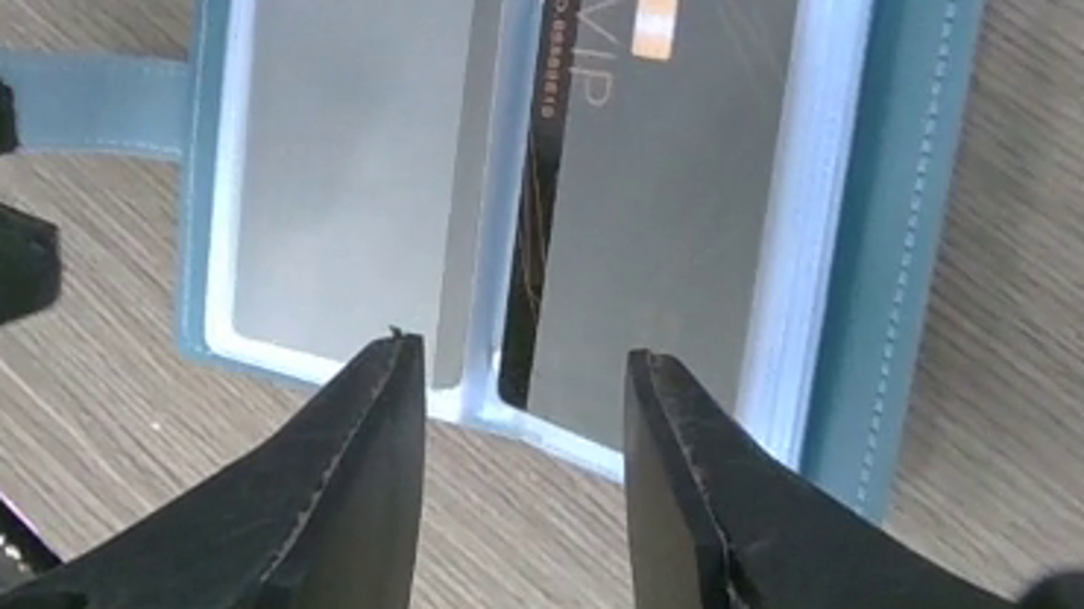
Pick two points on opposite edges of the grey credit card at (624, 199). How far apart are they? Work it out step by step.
True size ≈ 4.6 cm
Edge pixels: (522, 187), (766, 216)
Apparent size = √((766 - 522)² + (216 - 187)²) = 246 px
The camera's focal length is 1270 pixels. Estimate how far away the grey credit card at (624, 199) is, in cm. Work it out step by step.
Depth = focal length · true size / apparent size = 1270 · 4.6 / 246 = 23.7 cm
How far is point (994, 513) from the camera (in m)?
0.221
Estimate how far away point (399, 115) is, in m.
0.254
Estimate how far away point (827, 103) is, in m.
0.214
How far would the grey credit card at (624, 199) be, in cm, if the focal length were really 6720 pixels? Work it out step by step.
Depth = focal length · true size / apparent size = 6720 · 4.6 / 246 = 125.7 cm
